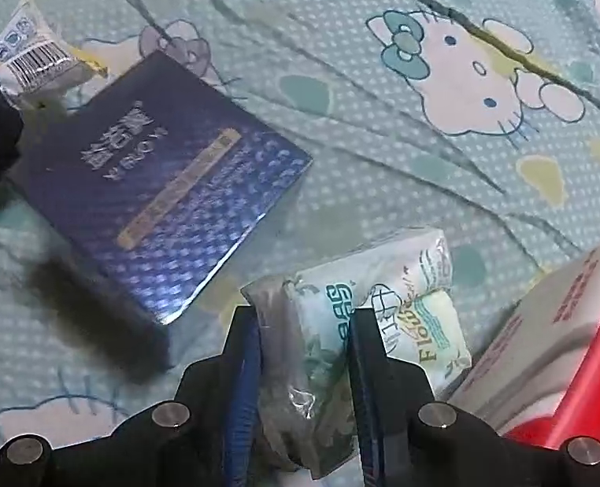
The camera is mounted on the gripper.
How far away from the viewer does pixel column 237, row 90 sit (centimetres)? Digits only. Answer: 22.7
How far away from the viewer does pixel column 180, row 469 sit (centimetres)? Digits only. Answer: 7.2
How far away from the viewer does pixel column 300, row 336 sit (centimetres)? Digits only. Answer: 11.7
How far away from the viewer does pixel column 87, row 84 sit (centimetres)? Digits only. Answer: 20.2
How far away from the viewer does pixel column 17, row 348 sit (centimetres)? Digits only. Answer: 17.5
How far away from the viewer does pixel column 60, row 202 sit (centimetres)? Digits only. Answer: 13.3
